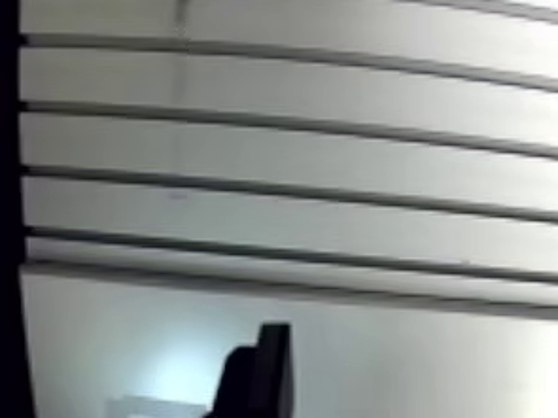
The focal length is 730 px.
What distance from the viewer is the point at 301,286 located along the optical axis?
55.4 cm

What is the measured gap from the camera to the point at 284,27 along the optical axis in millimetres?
494

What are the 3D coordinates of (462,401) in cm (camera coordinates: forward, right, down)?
(57.2, 15.1, 15.9)

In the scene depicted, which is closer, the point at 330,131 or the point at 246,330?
the point at 330,131

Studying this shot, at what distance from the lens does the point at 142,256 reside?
0.557 metres

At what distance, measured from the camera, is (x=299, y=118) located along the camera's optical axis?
20.21 inches

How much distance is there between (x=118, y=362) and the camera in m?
0.575

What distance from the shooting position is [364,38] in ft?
1.616

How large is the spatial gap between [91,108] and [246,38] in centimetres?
12.7

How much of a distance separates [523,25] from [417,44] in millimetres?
77

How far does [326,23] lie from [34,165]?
0.799 ft

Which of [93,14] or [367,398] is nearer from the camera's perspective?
[93,14]

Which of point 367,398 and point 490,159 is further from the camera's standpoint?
point 367,398

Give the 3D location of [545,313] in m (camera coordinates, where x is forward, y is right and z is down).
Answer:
(0.544, 0.211, 0.081)

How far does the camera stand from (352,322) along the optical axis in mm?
553

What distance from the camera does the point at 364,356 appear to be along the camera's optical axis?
0.562 metres

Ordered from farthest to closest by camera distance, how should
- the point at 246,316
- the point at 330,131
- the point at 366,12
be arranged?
the point at 246,316
the point at 330,131
the point at 366,12

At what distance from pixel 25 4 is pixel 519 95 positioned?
36.5 centimetres

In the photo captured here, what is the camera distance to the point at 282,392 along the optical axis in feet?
0.470

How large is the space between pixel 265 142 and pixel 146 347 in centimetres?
19.1

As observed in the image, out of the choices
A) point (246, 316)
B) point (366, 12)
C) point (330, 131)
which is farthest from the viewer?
point (246, 316)

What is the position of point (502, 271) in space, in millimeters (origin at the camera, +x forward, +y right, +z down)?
(541, 172, 48)

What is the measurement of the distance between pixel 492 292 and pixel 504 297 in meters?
0.011
